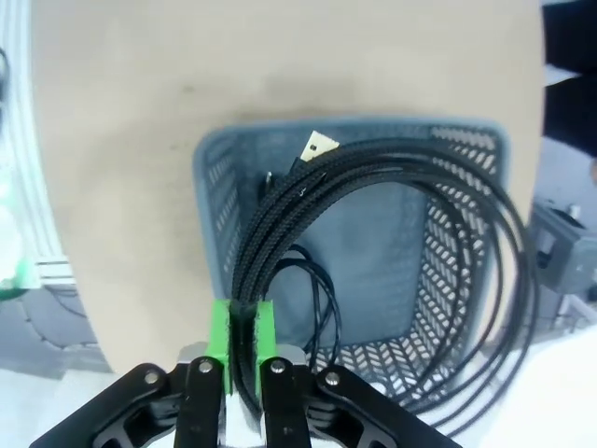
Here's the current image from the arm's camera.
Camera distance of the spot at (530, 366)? The camera is 52.7 centimeters from the spot at (530, 366).
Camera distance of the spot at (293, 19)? The camera is 27.6 centimeters from the spot at (293, 19).
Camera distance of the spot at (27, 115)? The camera is 40.2 centimeters from the spot at (27, 115).
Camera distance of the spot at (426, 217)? The camera is 35.9 centimeters from the spot at (426, 217).
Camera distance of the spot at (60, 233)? The camera is 33.2 centimeters from the spot at (60, 233).
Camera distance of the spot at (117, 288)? The camera is 36.5 centimeters from the spot at (117, 288).
